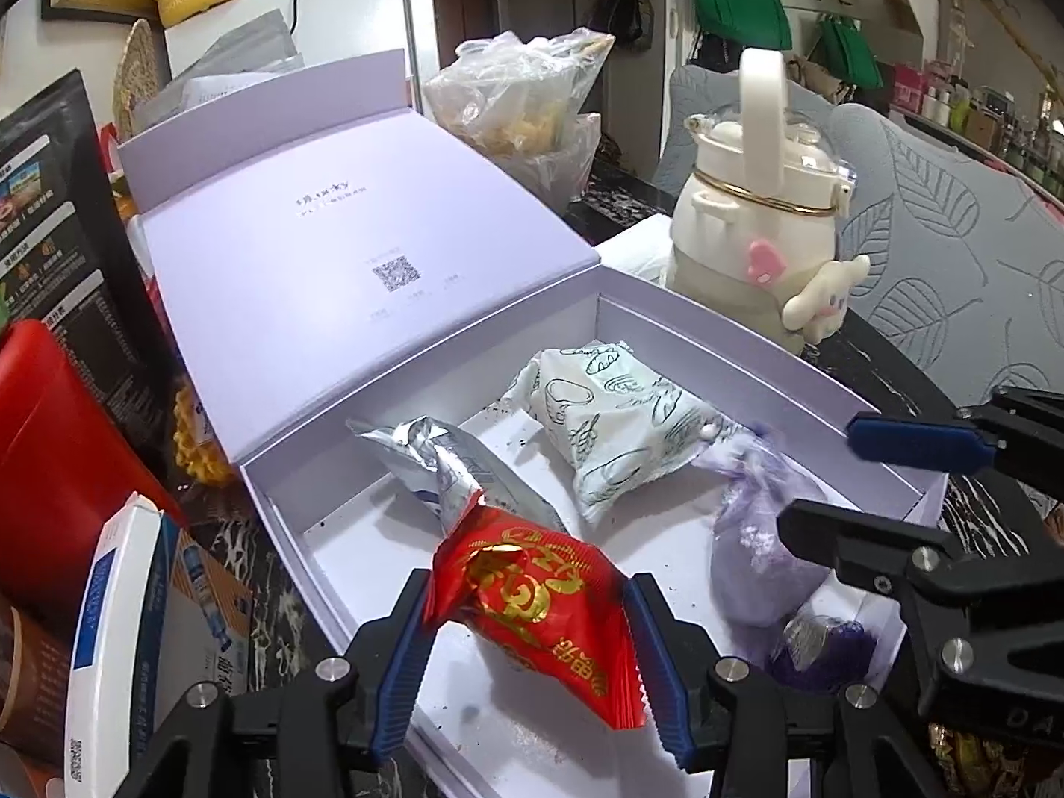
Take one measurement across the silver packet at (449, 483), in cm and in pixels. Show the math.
Physical span ≈ 3.3 cm
Opposite edges: (428, 506), (484, 446)
Span in the image = sqrt((484 - 428)^2 + (506 - 446)^2) = 82 px
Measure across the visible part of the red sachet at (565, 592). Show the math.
Physical span ≈ 3.4 cm
Opposite edges: (523, 666), (592, 546)
Span in the image = sqrt((592 - 523)^2 + (666 - 546)^2) = 138 px
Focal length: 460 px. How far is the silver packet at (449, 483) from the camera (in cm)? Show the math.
Depth = focal length * physical span / span in the image = 460 * 3.3 / 82 = 18.5 cm
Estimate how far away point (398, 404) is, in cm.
20.3
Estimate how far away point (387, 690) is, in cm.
7.2
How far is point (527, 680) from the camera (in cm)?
15.8
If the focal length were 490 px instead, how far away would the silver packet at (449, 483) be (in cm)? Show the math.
Depth = focal length * physical span / span in the image = 490 * 3.3 / 82 = 19.7 cm
